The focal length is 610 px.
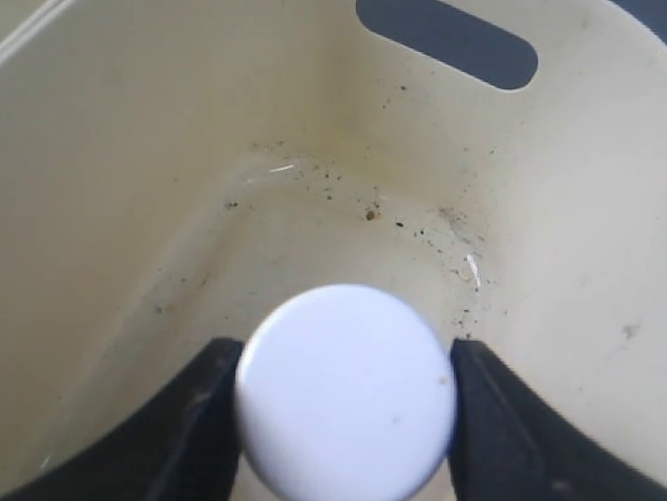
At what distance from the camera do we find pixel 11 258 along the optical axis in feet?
0.587

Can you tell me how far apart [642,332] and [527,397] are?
3.02 inches

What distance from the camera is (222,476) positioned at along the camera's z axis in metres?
0.106

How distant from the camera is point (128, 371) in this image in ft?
0.840

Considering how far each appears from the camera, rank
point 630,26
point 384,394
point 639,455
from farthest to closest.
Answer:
point 630,26 > point 639,455 > point 384,394

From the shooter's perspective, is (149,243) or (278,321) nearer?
(278,321)

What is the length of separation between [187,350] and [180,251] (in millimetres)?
47

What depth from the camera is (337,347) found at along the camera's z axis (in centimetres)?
10.7

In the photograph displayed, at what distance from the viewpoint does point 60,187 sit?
0.187m

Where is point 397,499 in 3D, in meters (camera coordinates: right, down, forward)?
(0.010, 0.040, 0.101)

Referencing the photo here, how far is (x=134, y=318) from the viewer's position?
266mm

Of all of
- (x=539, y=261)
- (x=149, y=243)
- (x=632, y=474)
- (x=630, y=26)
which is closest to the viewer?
(x=632, y=474)

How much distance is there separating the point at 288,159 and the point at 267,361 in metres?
0.215

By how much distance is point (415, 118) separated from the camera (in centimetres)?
26.6

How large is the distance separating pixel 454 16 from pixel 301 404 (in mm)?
193

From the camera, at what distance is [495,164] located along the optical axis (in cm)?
26.2

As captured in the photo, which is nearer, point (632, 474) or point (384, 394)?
point (632, 474)

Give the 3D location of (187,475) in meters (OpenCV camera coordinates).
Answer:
(-0.020, 0.030, 0.085)

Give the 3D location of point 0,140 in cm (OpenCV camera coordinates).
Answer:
(-8.3, -2.8, 15.6)

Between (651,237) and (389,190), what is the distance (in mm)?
154

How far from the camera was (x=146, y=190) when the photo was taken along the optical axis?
241 mm

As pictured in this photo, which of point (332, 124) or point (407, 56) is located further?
point (332, 124)

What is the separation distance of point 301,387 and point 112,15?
12.9cm
